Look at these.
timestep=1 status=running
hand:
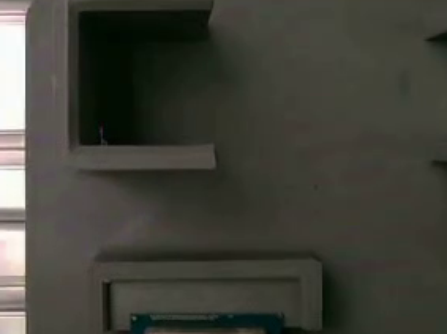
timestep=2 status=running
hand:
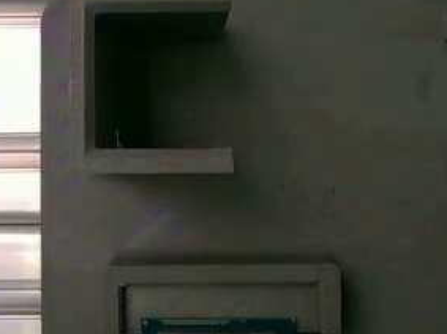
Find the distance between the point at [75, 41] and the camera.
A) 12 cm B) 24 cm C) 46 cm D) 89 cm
A) 12 cm
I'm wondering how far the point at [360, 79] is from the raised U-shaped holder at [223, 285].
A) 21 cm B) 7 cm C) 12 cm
B) 7 cm
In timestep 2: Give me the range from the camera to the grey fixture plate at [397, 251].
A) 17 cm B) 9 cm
A) 17 cm
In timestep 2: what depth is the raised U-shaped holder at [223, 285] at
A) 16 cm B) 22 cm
A) 16 cm
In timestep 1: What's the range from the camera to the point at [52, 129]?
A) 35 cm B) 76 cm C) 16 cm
C) 16 cm
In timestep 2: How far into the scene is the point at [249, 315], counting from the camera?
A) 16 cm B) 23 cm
A) 16 cm
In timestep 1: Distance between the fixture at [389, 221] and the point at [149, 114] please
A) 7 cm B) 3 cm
A) 7 cm
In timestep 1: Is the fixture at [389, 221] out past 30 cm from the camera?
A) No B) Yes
A) No
